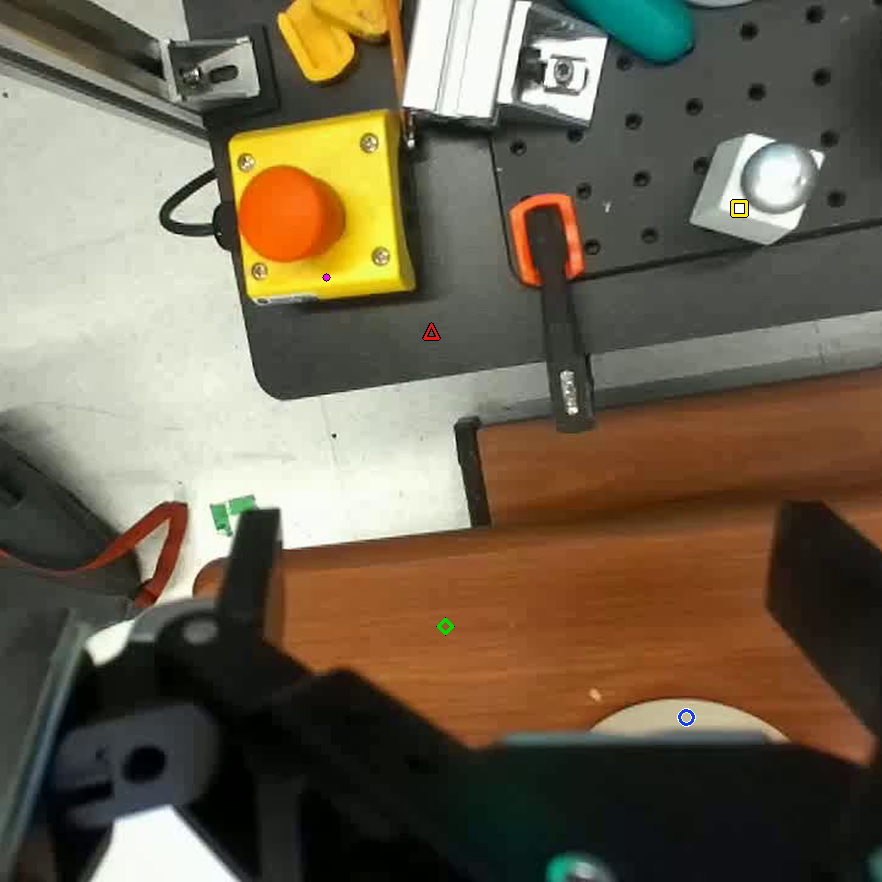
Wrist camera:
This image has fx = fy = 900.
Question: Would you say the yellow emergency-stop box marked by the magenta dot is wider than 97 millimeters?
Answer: nope

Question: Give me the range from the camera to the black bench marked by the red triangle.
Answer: 458 millimeters

